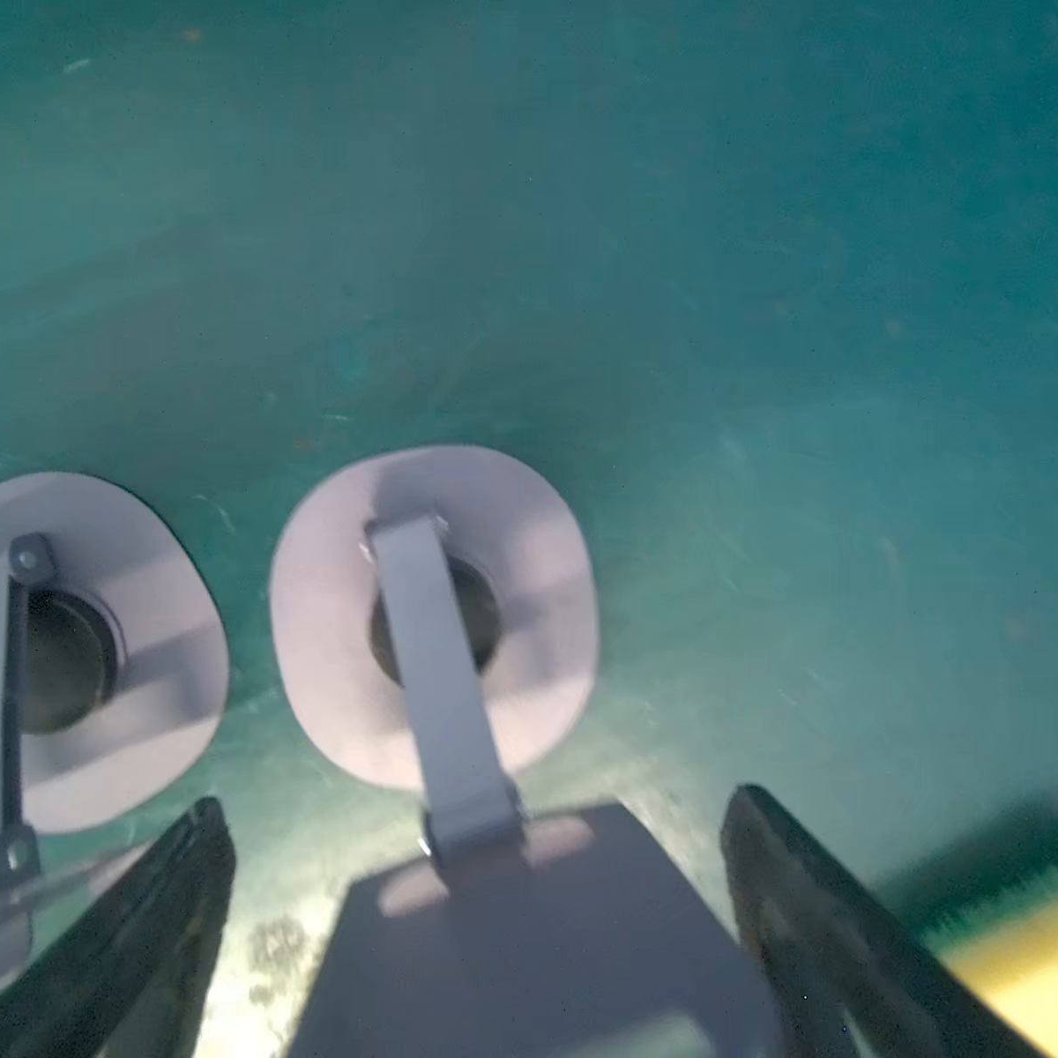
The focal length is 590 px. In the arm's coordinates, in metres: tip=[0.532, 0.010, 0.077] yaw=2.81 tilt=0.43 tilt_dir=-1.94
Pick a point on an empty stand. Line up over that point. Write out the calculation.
Empty stand: pixel (339, 659)
Going straight down, the gripper lands at: (457, 774)
Gap right in the image ≈ -0.029 m
Gap up in the image ≈ 0.008 m
Image right, in the arm's axes = (cos(yaw), sin(yaw)) = (cos(2.81), sin(2.81)) = (-0.946, 0.326)
Image up, in the arm's axes = (-sin(yaw), cos(yaw)) = (-0.326, -0.946)
Move = gap right * image right + gap up * image up = -0.029 * (-0.946, 0.326) + 0.008 * (-0.326, -0.946) = (0.025, -0.017) m
New position = tip + move = (0.532, 0.010) + (0.025, -0.017) = (0.557, -0.007) m
Length of the move = sqrt(0.025^2 + (-0.017)^2) = 0.030 m
Lined up already (within 0.02 m)? 0.030 >= 0.02, so no
